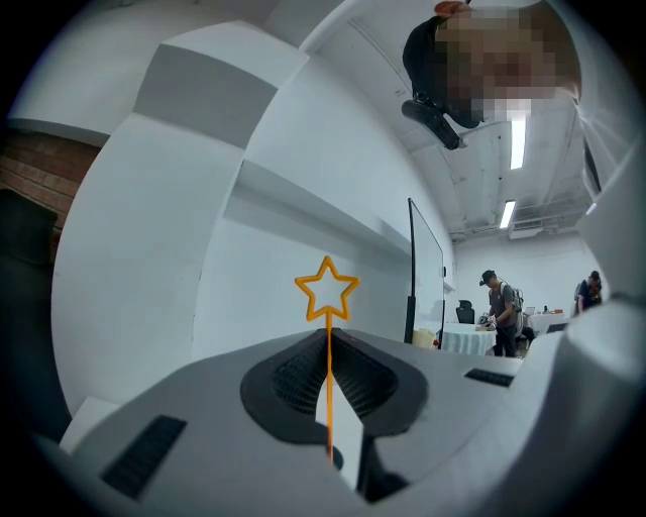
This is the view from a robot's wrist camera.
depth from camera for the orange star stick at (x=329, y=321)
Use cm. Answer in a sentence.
The orange star stick at (x=329, y=321) lies at roughly 10.7 cm from the camera.
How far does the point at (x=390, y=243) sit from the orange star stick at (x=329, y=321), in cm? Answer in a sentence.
The segment joining the orange star stick at (x=329, y=321) and the point at (x=390, y=243) has a length of 93.1 cm.
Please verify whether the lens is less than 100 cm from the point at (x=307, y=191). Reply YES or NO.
YES
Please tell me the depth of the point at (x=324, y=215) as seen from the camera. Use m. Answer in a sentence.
Seen from the camera, the point at (x=324, y=215) lies at a depth of 0.703 m.
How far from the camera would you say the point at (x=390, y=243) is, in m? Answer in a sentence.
In this image, the depth of the point at (x=390, y=243) is roughly 0.932 m.
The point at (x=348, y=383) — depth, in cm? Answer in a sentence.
The estimated depth of the point at (x=348, y=383) from the camera is 8.2 cm.
